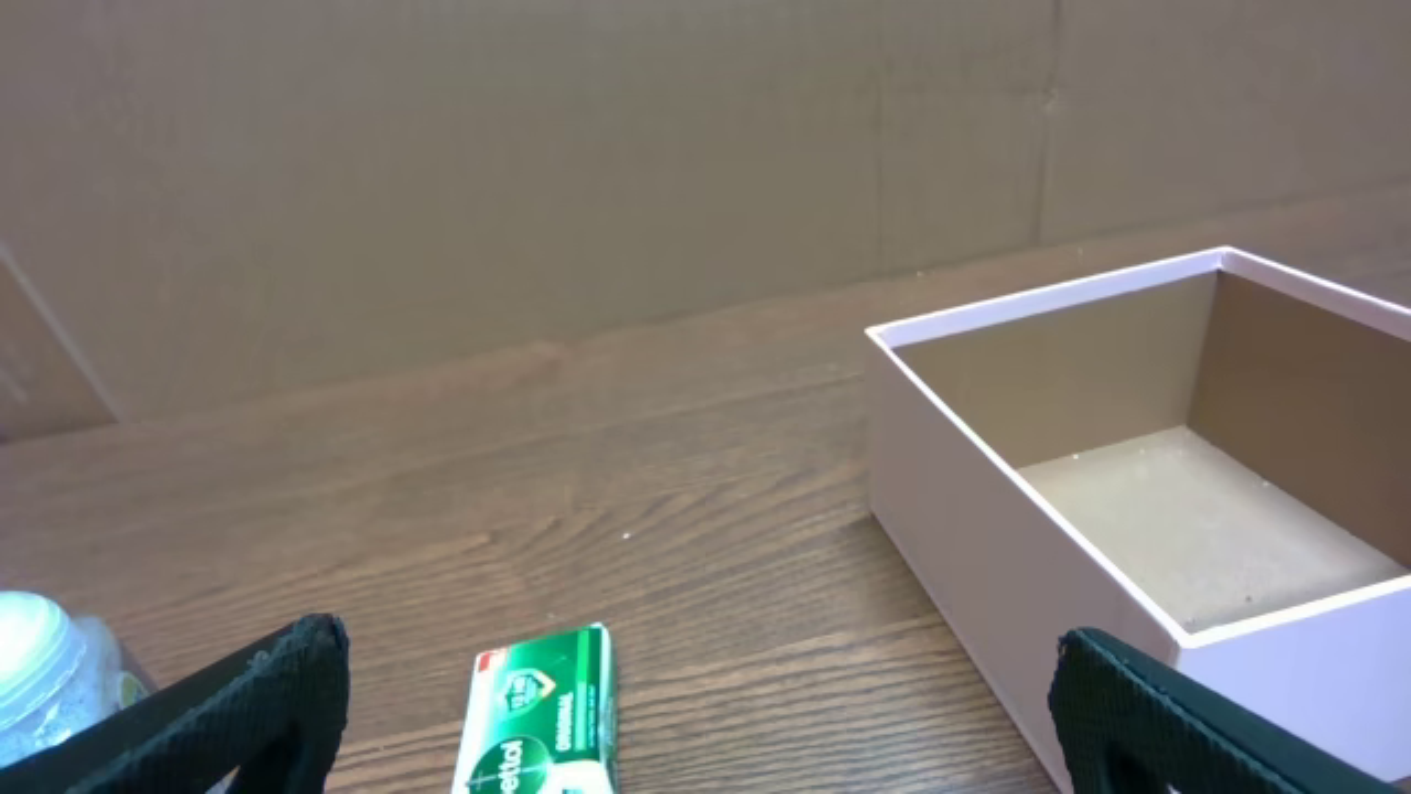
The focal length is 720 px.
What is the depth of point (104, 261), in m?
0.525
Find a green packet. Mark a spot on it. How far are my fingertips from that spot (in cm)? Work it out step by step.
Where the fingertips would meet: at (702, 653), depth ≈ 9.5 cm
Green packet: at (541, 713), depth ≈ 25.6 cm
Ahead = object depth - fingertip depth = 25.6 - 9.5 = 16.1 cm
Right of the fingertips ≈ -5.9 cm
Down from the fingertips ≈ 7.9 cm
Straight-line distance = √(ahead² + right² + down²) = √(16.1² + (-5.9)² + 7.9²) = 18.9 cm
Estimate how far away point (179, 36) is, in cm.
46.3
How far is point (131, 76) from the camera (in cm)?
47.1
